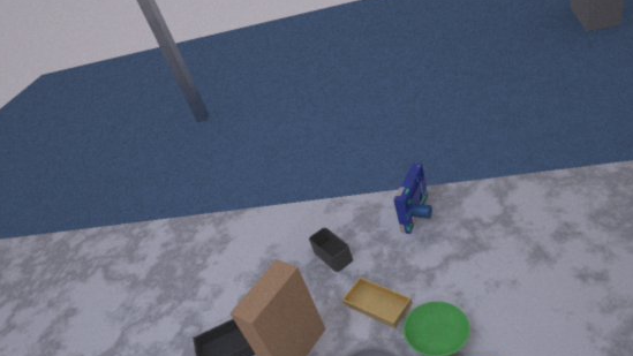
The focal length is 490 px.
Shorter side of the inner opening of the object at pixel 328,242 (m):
0.041
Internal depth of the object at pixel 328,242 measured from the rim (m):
0.038
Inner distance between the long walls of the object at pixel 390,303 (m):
0.055
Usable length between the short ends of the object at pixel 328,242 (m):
0.085
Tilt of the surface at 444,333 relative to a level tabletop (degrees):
0
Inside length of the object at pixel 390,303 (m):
0.109
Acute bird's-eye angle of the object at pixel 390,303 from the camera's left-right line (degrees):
39
